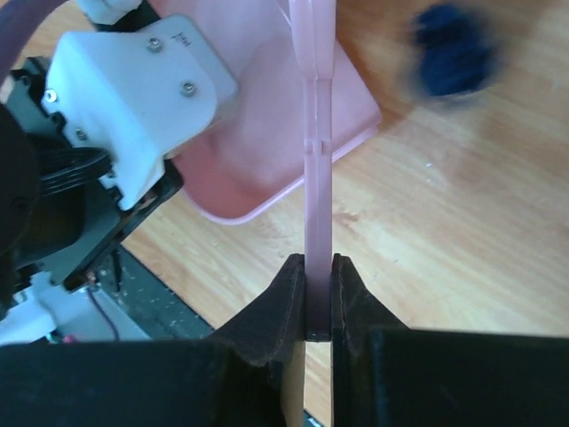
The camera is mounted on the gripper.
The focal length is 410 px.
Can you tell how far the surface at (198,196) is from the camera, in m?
~0.25 m.

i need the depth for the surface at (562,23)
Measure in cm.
~13 cm.

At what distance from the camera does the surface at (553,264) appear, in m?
~0.16 m.

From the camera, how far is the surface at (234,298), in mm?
~350 mm.

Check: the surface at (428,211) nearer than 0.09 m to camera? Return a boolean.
False

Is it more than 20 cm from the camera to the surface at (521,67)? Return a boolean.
False

